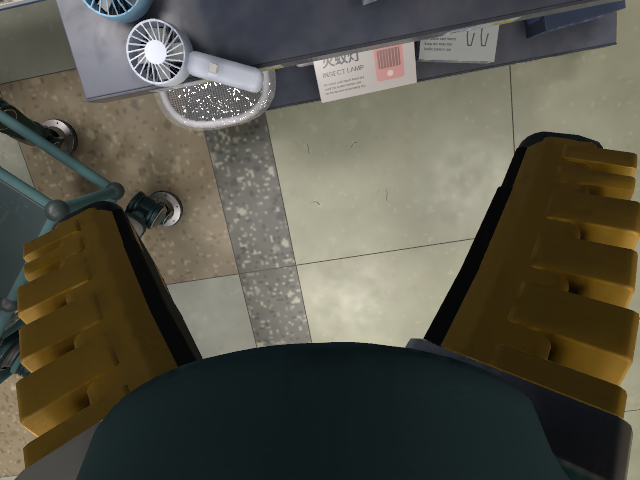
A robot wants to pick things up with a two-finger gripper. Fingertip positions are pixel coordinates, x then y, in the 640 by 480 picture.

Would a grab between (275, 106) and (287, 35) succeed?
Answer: No

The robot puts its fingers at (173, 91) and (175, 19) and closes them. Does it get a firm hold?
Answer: Yes

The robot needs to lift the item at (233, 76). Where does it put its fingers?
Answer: [[182, 18], [187, 92]]

